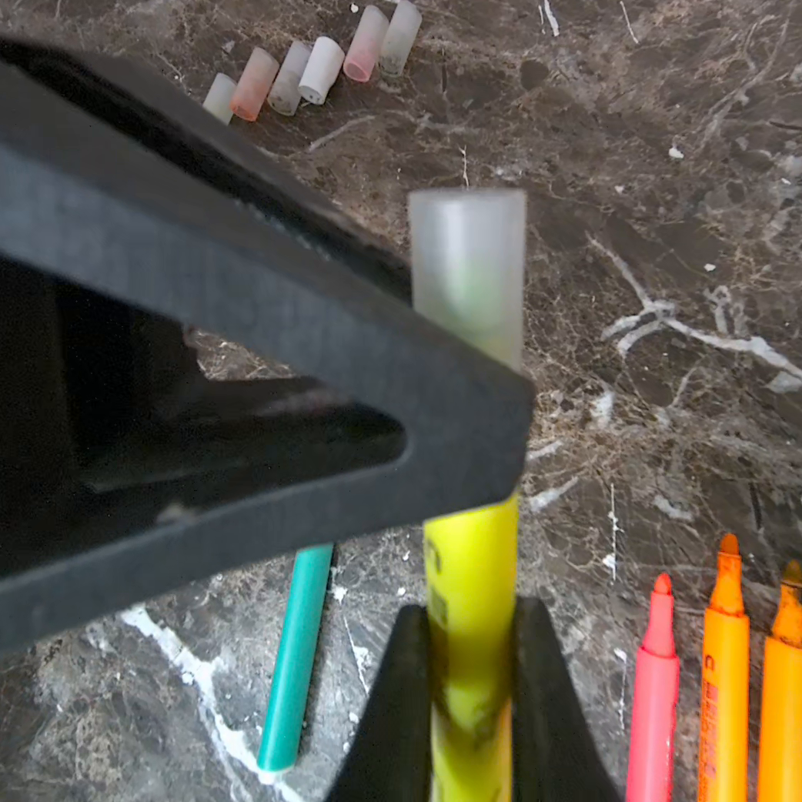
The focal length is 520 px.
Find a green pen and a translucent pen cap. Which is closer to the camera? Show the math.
Green pen: at (307, 604), depth ≈ 21.9 cm
Translucent pen cap: at (466, 226), depth ≈ 7.3 cm
Comparison: 7.3 < 21.9
Closer to the camera: translucent pen cap
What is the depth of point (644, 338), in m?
0.231
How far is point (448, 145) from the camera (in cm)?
27.5
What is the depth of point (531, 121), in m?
0.269
